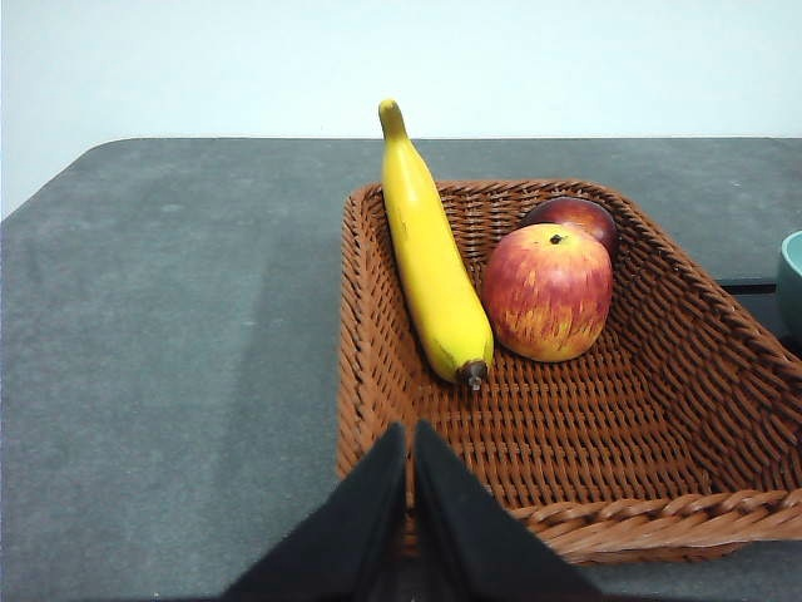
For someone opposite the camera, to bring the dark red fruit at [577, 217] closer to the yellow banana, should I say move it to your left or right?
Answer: Right
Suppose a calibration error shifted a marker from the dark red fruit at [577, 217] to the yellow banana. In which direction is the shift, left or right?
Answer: Left
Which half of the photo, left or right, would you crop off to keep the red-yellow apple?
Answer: Left
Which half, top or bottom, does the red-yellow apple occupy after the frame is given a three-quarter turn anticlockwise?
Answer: Bottom
